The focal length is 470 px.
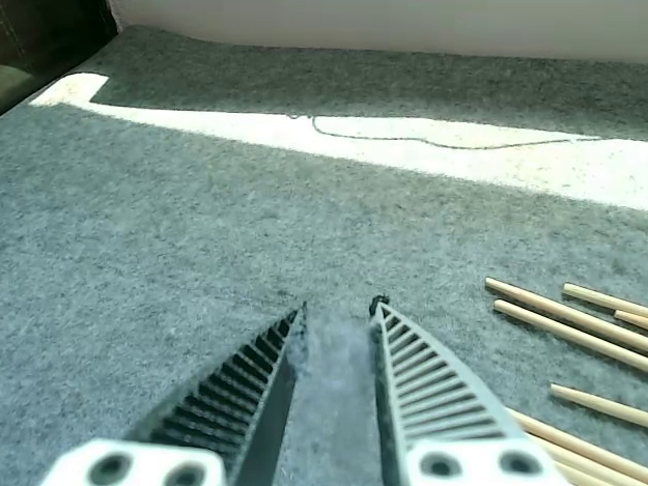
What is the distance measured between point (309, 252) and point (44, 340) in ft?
0.506

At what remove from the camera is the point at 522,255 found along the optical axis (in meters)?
0.258

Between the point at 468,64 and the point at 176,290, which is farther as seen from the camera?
the point at 468,64

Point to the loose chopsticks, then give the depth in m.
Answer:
(566, 321), 0.225 m

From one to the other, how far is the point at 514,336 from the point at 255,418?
0.168 m

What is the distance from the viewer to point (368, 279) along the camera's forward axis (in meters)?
0.259

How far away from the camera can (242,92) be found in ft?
1.399

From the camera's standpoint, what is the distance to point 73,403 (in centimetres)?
22.8

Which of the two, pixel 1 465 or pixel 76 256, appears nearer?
pixel 1 465

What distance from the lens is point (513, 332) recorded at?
226mm

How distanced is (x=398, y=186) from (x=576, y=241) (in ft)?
0.361

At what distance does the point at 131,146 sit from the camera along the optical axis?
0.385 metres

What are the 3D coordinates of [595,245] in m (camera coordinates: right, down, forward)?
(0.148, 0.001, 0.257)

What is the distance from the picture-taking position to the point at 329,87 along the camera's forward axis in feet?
1.353

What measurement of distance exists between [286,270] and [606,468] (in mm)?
174

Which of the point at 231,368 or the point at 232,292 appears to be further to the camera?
the point at 232,292

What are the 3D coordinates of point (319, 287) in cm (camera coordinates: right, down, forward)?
(-0.2, 2.5, 26.0)

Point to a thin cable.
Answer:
(426, 138)

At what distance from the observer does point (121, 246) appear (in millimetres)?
303
